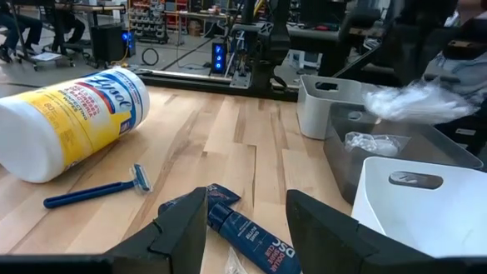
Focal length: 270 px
fingers to the black tube forward along the gripper's axis	12 cm
the black tube lateral offset from jaws	right: 2 cm
